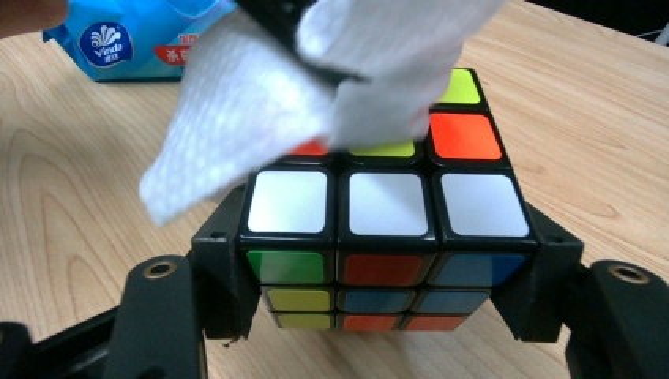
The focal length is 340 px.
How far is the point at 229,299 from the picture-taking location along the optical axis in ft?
0.23

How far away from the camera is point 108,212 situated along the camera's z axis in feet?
0.57

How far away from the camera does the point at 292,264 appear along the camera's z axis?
0.07 m

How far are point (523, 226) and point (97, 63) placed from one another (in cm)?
27.3

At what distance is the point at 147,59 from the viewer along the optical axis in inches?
9.16

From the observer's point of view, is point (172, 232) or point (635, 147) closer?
point (172, 232)

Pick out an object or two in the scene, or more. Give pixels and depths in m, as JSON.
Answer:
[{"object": "pale wooden table", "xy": [70, 213], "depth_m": 0.171}]

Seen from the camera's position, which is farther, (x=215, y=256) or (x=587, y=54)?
(x=587, y=54)

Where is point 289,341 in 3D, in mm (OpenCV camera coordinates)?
(-17, 60, 134)

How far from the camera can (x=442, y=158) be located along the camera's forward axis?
7.6cm

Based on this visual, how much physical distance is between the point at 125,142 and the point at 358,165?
0.19m

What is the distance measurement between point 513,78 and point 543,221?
23.9cm

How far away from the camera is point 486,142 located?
0.08 m

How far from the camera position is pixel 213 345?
13.2 centimetres

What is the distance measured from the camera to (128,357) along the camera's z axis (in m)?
0.05

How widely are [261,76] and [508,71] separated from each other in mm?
270

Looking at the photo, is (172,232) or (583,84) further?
(583,84)

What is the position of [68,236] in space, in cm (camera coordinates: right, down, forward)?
(-12.7, 2.2, 16.2)
